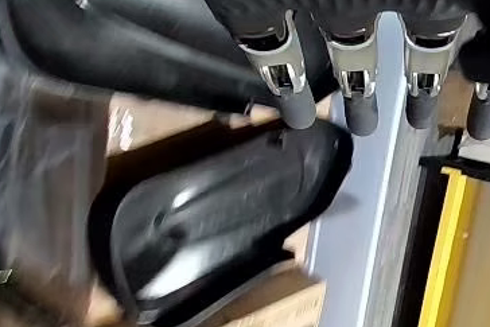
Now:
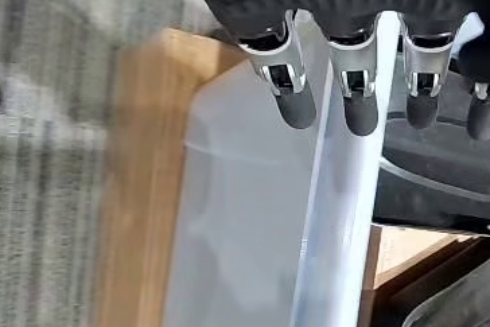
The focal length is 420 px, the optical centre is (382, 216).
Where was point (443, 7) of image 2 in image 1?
on the gripper
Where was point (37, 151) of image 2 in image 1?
out of view
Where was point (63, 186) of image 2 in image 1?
out of view
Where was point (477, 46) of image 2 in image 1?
on the gripper
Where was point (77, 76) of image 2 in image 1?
out of view
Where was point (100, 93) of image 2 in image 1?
out of view
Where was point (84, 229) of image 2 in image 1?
out of view
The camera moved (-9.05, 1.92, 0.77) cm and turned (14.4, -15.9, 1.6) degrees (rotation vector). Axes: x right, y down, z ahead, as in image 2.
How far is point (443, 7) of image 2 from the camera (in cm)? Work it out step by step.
In image 1: it moves with the camera, so can't triangulate
Depth by eye ≈ 8.2 cm
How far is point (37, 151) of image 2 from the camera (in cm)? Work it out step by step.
In image 1: out of view, so can't triangulate
Depth by eye ≈ 52.8 cm
